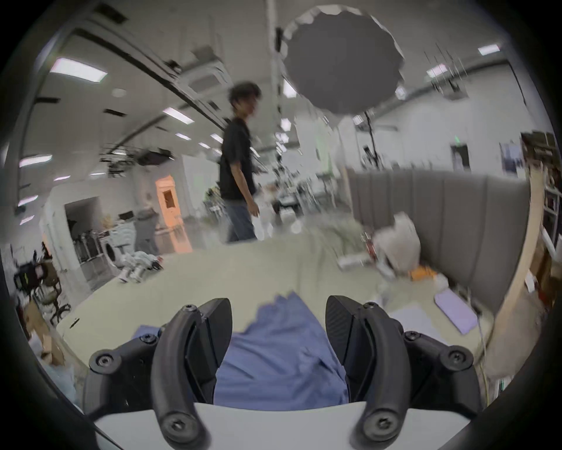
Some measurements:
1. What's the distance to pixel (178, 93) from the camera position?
266.3 cm.
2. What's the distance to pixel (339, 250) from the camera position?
77.8 cm.
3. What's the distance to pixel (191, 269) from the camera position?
88.3 cm.
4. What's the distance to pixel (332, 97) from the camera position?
91.6 cm.
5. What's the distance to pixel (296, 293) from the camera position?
54.1 cm.
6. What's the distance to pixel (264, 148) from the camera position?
735.3 cm.
